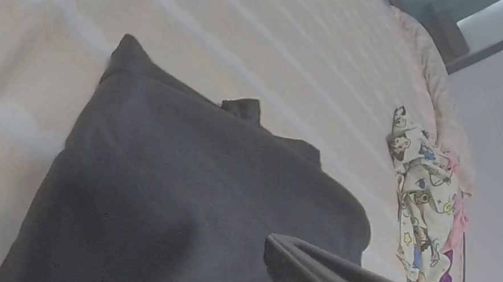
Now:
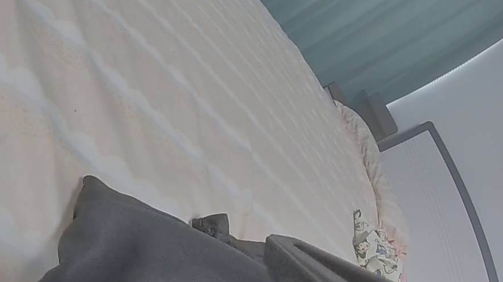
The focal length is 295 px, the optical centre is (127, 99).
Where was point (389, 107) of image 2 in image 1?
[459, 25]
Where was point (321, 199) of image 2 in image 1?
[324, 52]
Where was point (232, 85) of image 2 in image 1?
out of view
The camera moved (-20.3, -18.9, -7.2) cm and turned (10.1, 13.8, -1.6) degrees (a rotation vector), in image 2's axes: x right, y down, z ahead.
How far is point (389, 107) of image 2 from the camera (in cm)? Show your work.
Same point in image 1: (459, 25)
Lens distortion: too large to triangulate
Estimated depth ≈ 157.6 cm
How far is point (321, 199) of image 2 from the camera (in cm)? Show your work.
Same point in image 1: (324, 52)
Lens distortion: too large to triangulate
Estimated depth ≈ 50.8 cm
